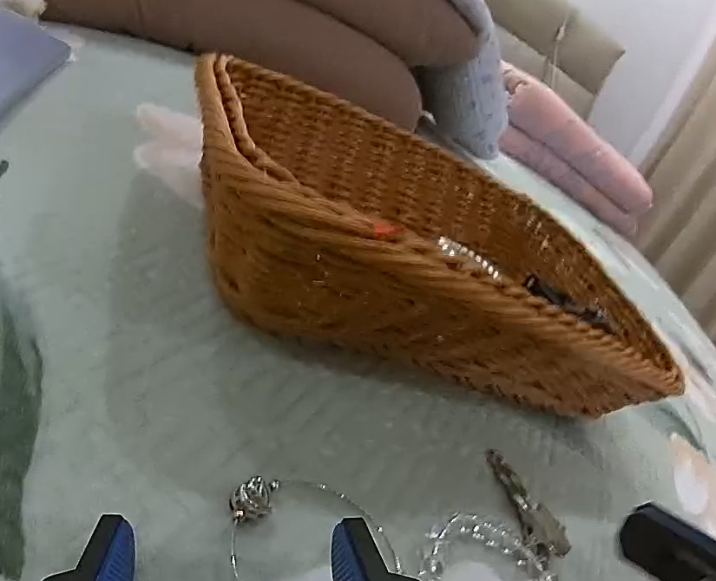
Operator: Pixel (x=26, y=166) and pixel (x=246, y=580): which one is nearer to the camera? Tell me briefly.
Robot: Pixel (x=246, y=580), it seems.
Operator: Pixel (x=153, y=316) and pixel (x=158, y=227): which one is nearer to the camera? Tell me briefly.
Robot: Pixel (x=153, y=316), it seems.
Operator: Pixel (x=378, y=304) and pixel (x=423, y=190): which one is nearer to the camera? Tell me briefly.
Robot: Pixel (x=378, y=304), it seems.
Operator: Need depth of pixel (x=441, y=503) from the camera. (Unit: cm) Tell me briefly.
Robot: About 18.0 centimeters from the camera.
Operator: Pixel (x=26, y=166) and pixel (x=441, y=503): distance? (Unit: cm) Tell me briefly.
Robot: They're about 23.2 centimeters apart.
